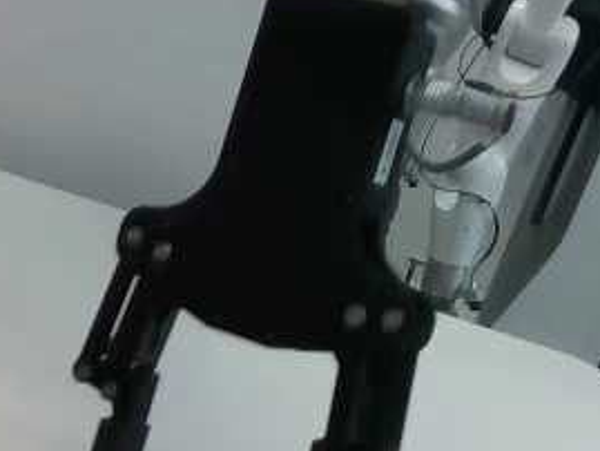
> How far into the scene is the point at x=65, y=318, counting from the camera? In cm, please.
Looks like 61.8 centimetres.
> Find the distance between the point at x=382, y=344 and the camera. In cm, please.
36.0 centimetres, roughly.
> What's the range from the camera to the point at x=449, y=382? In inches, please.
Close to 27.5 inches.
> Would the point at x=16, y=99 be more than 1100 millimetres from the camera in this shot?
No
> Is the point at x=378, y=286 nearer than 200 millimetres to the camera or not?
No
